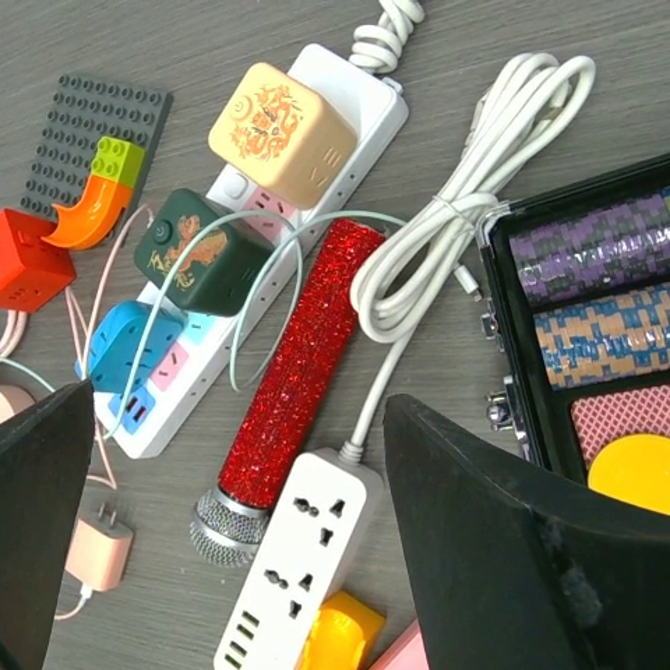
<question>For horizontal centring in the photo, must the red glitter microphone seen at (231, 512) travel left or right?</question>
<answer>Right</answer>
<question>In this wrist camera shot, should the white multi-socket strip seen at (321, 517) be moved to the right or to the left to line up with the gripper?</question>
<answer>Left</answer>
